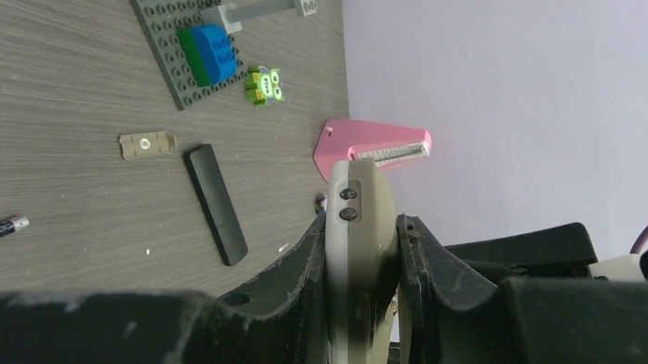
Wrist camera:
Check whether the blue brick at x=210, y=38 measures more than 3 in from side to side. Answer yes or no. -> no
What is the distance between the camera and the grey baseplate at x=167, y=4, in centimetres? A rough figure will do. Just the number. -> 43
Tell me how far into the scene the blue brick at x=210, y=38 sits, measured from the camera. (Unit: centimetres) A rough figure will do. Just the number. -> 43
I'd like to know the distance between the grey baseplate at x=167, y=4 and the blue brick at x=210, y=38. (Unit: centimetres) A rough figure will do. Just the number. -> 6
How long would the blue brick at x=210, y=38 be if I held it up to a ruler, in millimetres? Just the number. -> 59
